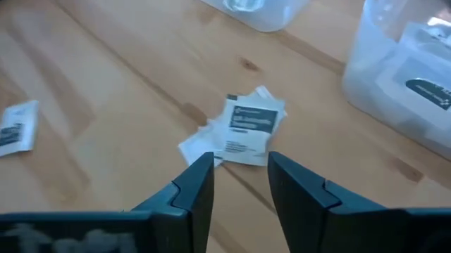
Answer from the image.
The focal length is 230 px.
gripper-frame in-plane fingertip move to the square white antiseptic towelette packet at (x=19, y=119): 0.229 m left / 0.025 m down
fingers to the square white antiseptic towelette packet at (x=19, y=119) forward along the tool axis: 0.133 m
